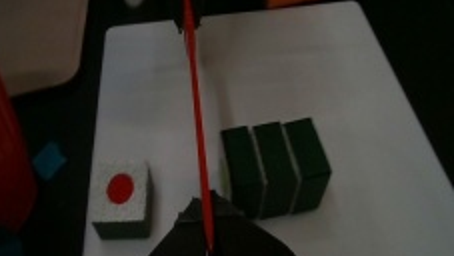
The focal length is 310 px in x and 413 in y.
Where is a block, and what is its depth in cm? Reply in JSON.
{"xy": [121, 197], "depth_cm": 20.3}
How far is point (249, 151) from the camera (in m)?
0.198
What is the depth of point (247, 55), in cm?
29.1
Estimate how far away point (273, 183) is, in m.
0.188
